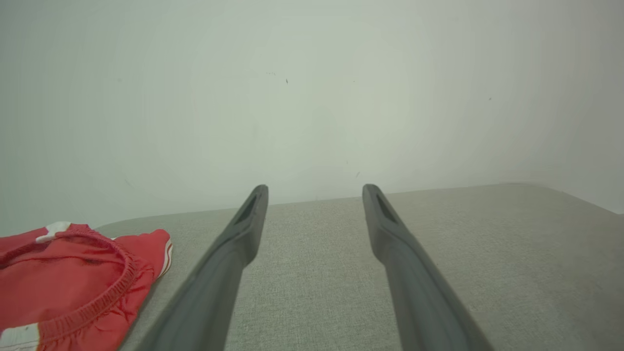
estimated 3D distance, point column 234, row 263 to point column 577, row 203: 72 centimeters.
point column 458, row 67 distance to camera: 62 centimeters.
the garment seen at column 73, row 282 camera depth: 22 centimeters.
camera-to-point column 263, row 262 distance: 32 centimeters.
